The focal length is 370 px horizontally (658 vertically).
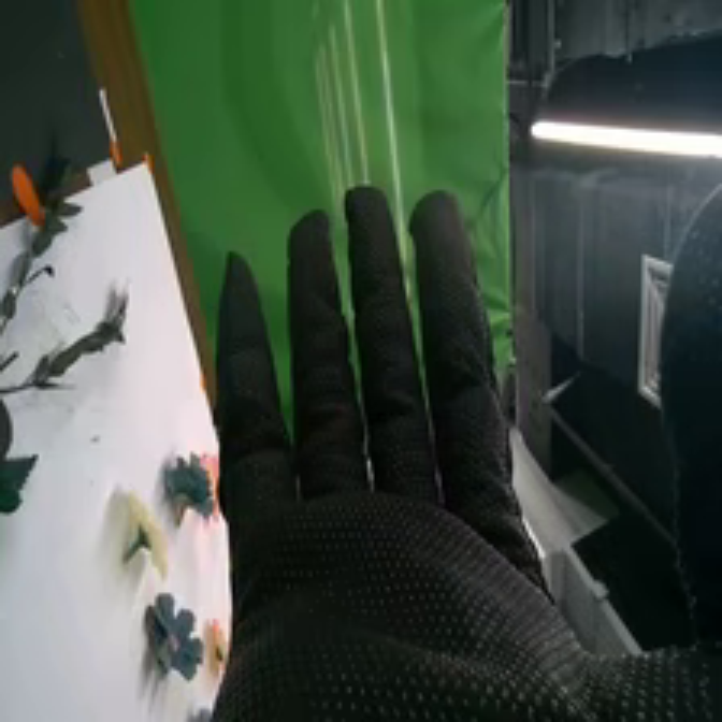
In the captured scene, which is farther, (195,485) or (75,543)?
(195,485)

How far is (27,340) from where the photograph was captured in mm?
202

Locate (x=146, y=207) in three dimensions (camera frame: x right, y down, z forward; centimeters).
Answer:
(-23.3, -9.1, 38.7)

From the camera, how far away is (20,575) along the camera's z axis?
17.6cm

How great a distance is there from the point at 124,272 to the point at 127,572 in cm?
14.9

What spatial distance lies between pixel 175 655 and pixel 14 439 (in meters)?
0.16

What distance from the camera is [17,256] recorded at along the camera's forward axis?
0.674ft

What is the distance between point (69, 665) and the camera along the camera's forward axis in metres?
0.20

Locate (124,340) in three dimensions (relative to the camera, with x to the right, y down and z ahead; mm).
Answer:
(-198, -9, 298)

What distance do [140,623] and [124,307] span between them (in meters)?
0.14

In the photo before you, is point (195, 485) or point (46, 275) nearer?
point (46, 275)

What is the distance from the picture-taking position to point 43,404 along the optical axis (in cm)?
20.6

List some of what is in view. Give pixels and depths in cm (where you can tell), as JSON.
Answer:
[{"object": "long white lamp", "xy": [630, 143]}, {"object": "yellow flower", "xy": [149, 533], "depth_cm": 28.8}, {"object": "green cloth", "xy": [436, 98]}]

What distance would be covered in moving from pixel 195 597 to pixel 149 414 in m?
0.11

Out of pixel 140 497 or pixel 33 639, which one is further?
pixel 140 497

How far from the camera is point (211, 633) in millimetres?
374

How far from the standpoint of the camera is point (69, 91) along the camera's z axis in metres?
0.28

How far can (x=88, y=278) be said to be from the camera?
0.27 meters
